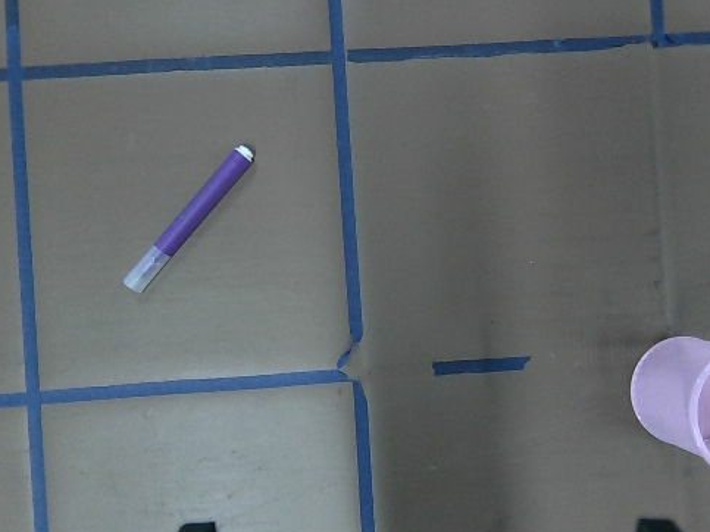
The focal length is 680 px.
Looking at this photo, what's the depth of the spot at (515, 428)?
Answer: About 20in.
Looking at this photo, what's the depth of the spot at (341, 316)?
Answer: About 20in.
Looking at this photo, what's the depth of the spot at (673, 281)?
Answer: About 20in.
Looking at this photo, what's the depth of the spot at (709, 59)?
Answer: About 20in.
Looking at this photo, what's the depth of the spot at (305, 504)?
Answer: About 20in.
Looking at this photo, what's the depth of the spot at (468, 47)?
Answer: About 20in.
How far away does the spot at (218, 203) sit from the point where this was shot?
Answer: About 20in.
